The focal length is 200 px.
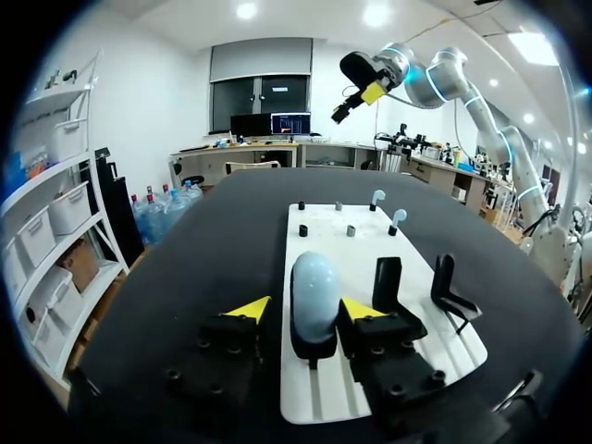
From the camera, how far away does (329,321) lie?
0.304ft

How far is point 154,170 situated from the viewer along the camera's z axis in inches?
66.81

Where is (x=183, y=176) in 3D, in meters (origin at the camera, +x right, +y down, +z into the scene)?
(-1.935, -0.791, 2.601)

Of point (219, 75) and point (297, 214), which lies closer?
point (297, 214)

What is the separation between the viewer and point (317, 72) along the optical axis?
2206mm

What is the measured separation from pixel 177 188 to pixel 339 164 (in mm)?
2219

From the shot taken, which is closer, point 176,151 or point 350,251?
point 350,251

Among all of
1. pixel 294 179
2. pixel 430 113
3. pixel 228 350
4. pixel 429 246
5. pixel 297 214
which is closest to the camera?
pixel 228 350

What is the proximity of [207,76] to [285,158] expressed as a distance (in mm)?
1967

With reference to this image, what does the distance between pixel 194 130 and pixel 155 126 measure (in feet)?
3.025

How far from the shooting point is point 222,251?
8.45 inches

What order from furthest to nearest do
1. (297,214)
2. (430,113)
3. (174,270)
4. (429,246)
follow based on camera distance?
(430,113), (297,214), (429,246), (174,270)

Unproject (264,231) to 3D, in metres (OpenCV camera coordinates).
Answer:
(-0.055, 0.008, 0.258)

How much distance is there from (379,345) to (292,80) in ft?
10.367

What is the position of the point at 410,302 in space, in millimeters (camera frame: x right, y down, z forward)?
(91, 67, 141)

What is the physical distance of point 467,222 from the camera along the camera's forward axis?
313 mm

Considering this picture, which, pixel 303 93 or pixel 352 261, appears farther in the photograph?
pixel 303 93

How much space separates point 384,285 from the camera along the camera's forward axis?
0.429 feet

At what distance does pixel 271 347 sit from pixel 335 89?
3.093m

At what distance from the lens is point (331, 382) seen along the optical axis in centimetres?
8.5

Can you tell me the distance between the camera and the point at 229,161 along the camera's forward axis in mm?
2602

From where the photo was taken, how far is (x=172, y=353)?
0.094m

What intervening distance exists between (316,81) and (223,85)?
4.752 feet
